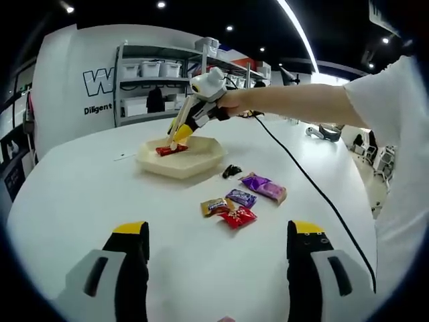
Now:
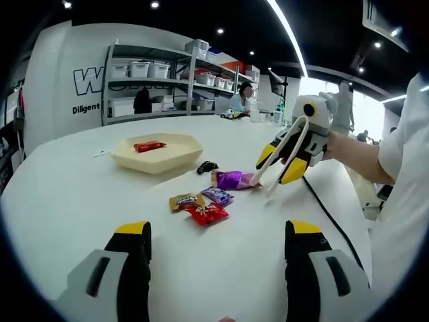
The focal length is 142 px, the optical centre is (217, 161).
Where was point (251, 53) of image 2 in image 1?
[262, 49]
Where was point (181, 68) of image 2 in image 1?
[193, 66]
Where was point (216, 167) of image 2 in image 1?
[240, 171]
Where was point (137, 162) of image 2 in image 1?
[164, 167]
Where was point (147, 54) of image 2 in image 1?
[158, 54]
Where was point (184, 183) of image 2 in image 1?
[210, 187]
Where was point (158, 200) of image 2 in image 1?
[189, 205]
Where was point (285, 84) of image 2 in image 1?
[297, 81]
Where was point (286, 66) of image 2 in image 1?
[297, 61]
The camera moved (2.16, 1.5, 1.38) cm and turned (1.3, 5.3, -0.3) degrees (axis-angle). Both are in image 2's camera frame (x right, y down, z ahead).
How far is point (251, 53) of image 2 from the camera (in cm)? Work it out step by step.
In image 1: (262, 49)
Lens distortion: too large to triangulate
Depth ≈ 354.5 cm
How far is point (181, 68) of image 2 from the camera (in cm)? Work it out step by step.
In image 1: (193, 66)
Lens distortion: too large to triangulate
Depth ≈ 250.2 cm
